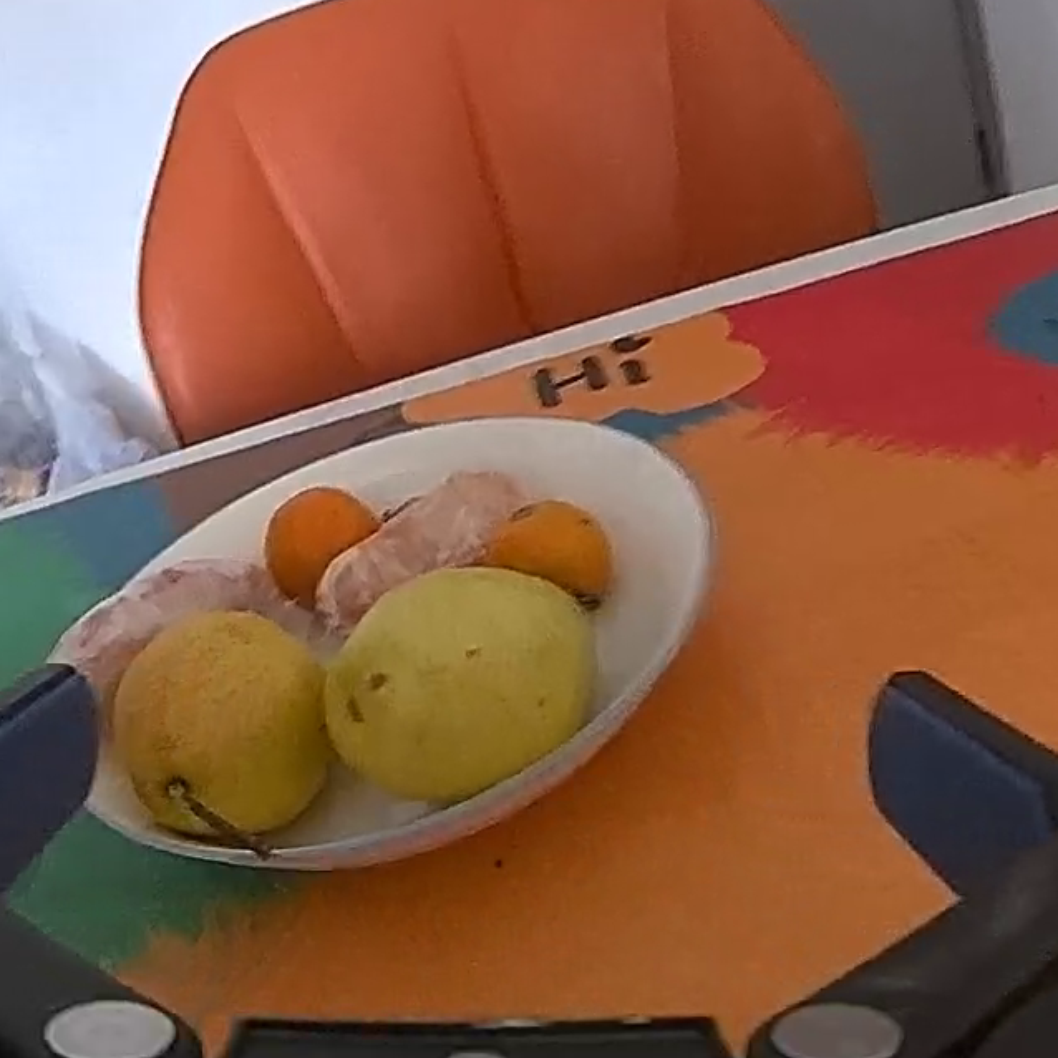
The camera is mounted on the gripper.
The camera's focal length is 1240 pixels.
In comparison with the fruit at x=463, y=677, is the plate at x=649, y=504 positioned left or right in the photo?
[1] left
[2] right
2
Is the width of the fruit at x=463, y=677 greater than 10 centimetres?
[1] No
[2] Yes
1
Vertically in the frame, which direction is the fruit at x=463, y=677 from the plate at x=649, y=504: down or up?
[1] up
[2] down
2
